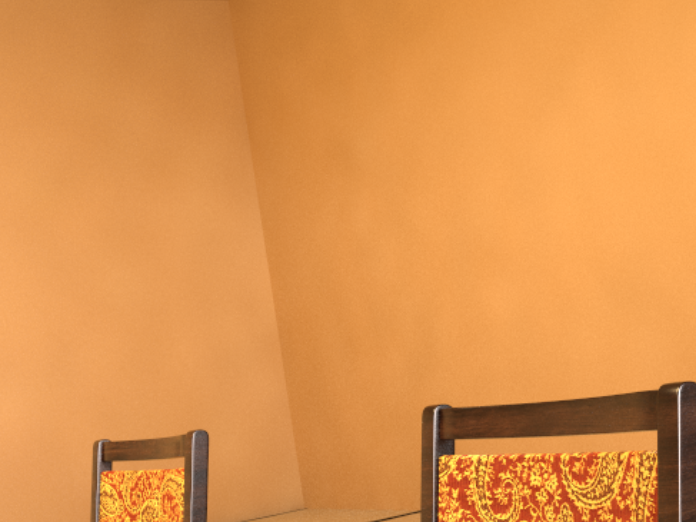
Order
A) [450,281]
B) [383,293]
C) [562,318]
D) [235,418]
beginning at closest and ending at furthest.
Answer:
[562,318] → [450,281] → [383,293] → [235,418]

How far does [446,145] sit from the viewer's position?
4.95 m

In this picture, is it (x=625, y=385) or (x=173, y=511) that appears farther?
(x=625, y=385)

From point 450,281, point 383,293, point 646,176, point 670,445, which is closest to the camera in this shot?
point 670,445

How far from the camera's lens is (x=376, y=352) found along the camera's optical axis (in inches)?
214

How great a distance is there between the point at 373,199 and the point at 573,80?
1.25 meters

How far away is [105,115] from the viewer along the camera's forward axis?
5.81 metres

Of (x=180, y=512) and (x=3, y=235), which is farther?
(x=3, y=235)

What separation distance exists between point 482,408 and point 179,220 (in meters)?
4.48

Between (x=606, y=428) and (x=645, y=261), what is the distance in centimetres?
288

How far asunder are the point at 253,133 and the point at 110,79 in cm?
74

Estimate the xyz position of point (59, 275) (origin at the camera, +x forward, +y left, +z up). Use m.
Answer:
(5.57, 1.28, -0.06)

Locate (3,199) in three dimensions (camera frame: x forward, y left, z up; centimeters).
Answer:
(548, 150, 27)

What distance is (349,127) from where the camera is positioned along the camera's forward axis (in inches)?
216

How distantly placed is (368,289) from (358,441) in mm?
695

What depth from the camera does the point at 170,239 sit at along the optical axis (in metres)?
5.89

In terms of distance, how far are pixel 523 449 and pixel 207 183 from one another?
2.16 meters

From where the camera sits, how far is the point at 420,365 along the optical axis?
5189 mm

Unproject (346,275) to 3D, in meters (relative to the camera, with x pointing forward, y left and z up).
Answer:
(5.59, 0.01, -0.06)

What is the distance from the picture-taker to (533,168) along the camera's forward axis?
4.56 m

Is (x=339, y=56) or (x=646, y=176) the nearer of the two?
(x=646, y=176)

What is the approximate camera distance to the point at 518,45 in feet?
15.0

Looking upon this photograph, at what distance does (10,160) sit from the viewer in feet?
18.1
